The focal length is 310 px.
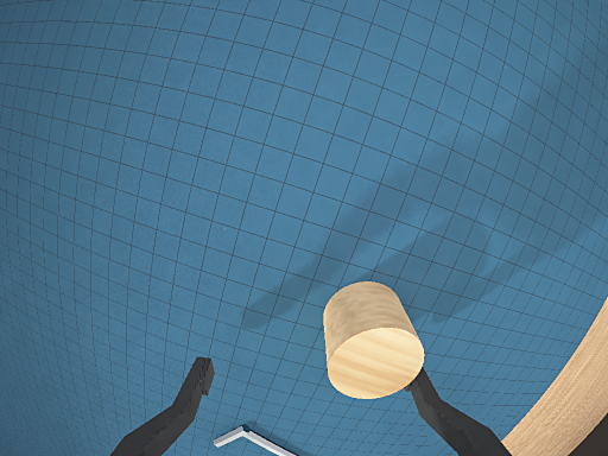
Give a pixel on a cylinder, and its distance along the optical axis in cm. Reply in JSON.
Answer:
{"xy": [369, 342], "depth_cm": 9.8}

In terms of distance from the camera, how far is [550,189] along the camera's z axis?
11.5cm

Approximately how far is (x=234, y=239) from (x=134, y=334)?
0.08m

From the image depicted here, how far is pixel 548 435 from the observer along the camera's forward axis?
4.250ft

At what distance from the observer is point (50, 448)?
200mm

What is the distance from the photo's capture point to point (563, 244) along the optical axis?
123 mm

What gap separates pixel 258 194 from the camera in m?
0.12

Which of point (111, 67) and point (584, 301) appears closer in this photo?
point (111, 67)

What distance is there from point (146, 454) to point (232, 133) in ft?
0.38

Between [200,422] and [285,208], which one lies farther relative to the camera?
[200,422]

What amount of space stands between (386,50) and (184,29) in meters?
0.08

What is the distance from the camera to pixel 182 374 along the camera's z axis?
0.15m

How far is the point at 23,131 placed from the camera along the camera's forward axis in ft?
0.35

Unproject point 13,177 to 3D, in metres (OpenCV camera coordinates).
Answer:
(-0.154, -0.027, 0.114)

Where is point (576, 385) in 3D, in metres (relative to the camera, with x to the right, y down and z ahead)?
(1.571, 0.907, 1.145)

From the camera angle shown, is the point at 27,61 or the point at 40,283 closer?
the point at 27,61

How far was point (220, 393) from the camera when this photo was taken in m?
0.15

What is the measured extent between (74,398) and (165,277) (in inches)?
6.05
